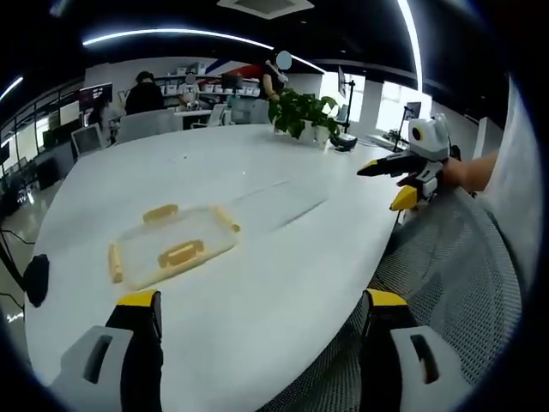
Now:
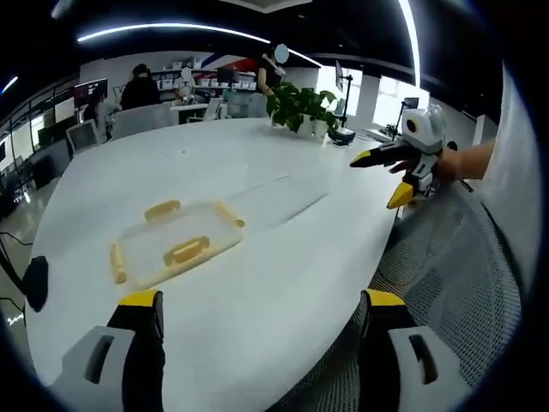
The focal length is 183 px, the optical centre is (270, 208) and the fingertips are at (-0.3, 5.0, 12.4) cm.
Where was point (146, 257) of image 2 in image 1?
[142, 259]
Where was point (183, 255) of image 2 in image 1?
[177, 257]
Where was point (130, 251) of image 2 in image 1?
[128, 252]
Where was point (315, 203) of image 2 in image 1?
[313, 208]
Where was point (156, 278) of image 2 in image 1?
[151, 279]
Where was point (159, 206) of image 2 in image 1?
[158, 209]
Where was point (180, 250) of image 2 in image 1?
[174, 252]
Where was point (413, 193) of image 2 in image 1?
[417, 198]
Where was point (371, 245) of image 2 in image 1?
[370, 250]
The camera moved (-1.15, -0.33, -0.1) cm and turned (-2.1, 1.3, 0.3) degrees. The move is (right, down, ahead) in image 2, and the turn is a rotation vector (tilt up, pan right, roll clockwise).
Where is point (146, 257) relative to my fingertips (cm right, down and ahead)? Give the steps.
Match in image 1: (142, 259)
Lens distortion: too large to triangulate
Estimated depth ≈ 19.4 cm
Right of the camera ≈ -16.4 cm
Down from the camera ≈ 6.5 cm
From the fingertips = (right, down, depth) − fingertips = (-16.4, 6.5, 19.4) − (-0.3, 5.0, 12.4) = (-16.1, 1.5, 7.0) cm
Would the fingertips close on that exact spot? no
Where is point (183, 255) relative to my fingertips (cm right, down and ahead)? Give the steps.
Match in image 1: (177, 257)
Lens distortion: too large to triangulate
Estimated depth ≈ 18.5 cm
Right of the camera ≈ -9.9 cm
Down from the camera ≈ 5.3 cm
From the fingertips = (right, down, depth) − fingertips = (-9.9, 5.3, 18.5) − (-0.3, 5.0, 12.4) = (-9.6, 0.3, 6.1) cm
Would the fingertips close on that exact spot? no
